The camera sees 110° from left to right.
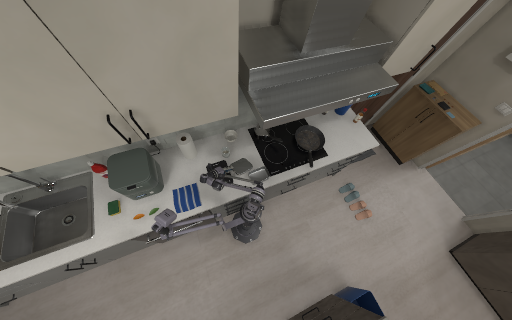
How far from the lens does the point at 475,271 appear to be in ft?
6.599

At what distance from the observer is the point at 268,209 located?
2292 millimetres

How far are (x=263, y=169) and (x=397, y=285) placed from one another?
2084 millimetres

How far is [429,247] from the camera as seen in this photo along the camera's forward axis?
2260 mm

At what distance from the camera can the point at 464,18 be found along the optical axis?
1607mm

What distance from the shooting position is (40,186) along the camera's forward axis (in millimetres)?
1238

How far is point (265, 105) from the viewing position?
899 millimetres

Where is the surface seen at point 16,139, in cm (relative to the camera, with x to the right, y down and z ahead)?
(-85.9, -7.4, 65.2)

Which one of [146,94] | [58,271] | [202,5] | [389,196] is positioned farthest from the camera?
[389,196]

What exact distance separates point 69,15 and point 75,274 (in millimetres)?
2206

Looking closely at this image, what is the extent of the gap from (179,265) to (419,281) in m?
2.700

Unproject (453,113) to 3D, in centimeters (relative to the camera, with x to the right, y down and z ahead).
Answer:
(222.1, -52.3, 204.6)

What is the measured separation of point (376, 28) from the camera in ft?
3.537

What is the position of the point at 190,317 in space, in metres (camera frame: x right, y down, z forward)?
(-0.633, 1.522, 1.758)

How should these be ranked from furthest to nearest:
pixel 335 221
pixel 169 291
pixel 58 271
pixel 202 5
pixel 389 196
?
1. pixel 389 196
2. pixel 335 221
3. pixel 169 291
4. pixel 58 271
5. pixel 202 5

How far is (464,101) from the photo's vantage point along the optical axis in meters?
2.099

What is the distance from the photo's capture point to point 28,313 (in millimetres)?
1669

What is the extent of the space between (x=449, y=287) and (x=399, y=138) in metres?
1.841

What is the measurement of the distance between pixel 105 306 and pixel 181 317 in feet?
2.396

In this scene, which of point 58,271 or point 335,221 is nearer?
point 58,271

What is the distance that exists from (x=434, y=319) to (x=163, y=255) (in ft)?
9.732

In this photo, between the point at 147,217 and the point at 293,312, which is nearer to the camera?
the point at 147,217
